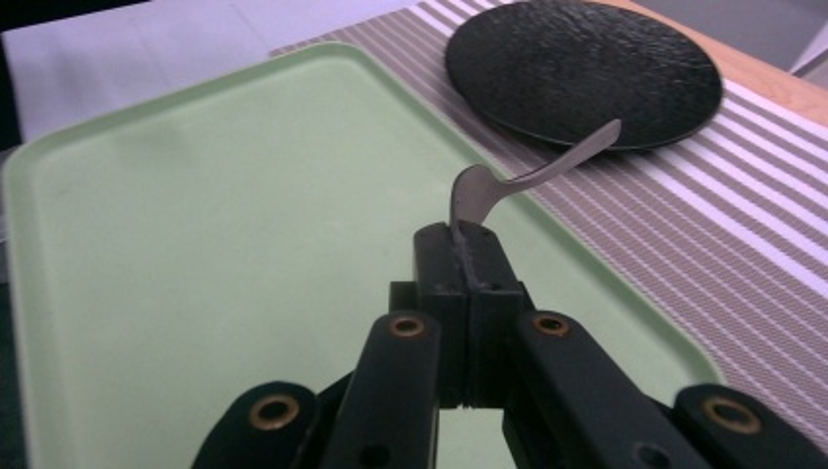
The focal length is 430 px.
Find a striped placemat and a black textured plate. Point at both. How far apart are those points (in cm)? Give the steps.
Striped placemat: at (700, 213), depth: about 26.3 cm
Black textured plate: at (561, 65), depth: about 34.7 cm
Offset in the image plane: about 13.8 cm
Depth offset = 34.7 - 26.3 = 8.4 cm
Total distance = sqrt(offset in the image plane^2 + depth offset^2) = sqrt(13.8^2 + 8.4^2) = 16.2 cm
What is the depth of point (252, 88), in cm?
34.2
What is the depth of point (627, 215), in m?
0.262
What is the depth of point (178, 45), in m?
0.385
